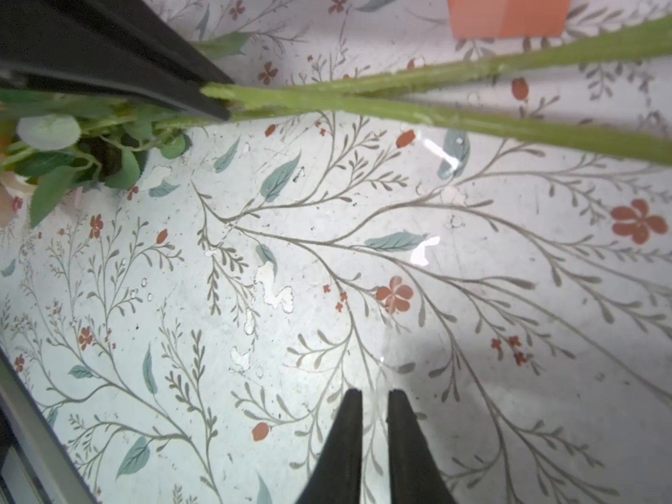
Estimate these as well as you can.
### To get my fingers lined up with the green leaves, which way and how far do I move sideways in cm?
Left by 17.5 centimetres

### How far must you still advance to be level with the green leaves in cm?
About 13.2 centimetres

